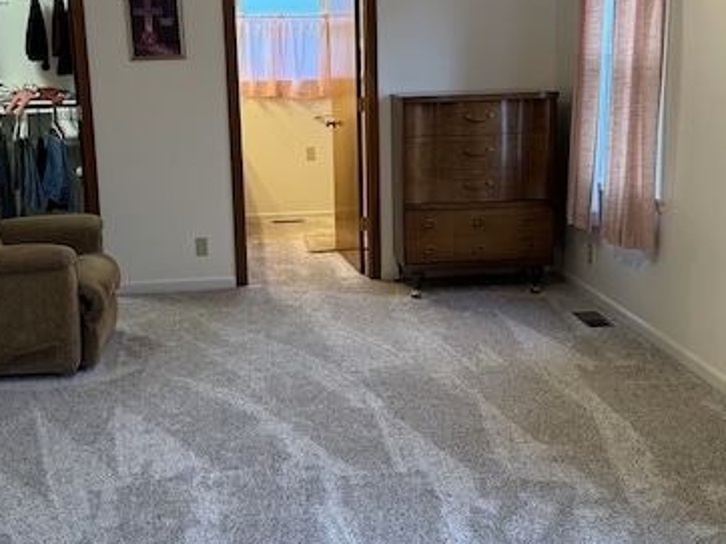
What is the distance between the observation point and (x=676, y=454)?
2.78 meters

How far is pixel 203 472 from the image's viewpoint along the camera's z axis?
8.79 feet

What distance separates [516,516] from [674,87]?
1.91m

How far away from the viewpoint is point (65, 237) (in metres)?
3.84

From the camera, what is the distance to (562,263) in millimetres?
4848

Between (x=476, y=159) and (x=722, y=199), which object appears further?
(x=476, y=159)

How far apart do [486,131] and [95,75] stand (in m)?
2.12

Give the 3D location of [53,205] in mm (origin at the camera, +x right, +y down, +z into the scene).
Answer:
(-1997, -427, 5232)

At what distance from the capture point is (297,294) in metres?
4.68

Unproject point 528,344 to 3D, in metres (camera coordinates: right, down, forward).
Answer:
(0.74, 0.32, 3.82)

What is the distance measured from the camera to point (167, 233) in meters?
4.67

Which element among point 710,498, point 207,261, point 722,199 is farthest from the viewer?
point 207,261

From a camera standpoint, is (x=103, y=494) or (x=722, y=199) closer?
(x=103, y=494)

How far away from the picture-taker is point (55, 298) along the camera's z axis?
3.29m

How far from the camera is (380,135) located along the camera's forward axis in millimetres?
4716

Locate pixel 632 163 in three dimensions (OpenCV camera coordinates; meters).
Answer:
(1.16, -0.47, 3.62)

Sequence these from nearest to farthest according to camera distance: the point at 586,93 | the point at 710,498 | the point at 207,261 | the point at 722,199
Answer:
the point at 710,498, the point at 722,199, the point at 586,93, the point at 207,261

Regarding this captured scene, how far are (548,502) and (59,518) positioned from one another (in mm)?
1421

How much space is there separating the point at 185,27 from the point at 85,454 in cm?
250

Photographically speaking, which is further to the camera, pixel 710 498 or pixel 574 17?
pixel 574 17

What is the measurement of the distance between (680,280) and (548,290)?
1.18 metres

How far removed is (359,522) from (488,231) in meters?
2.42

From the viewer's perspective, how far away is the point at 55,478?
264cm
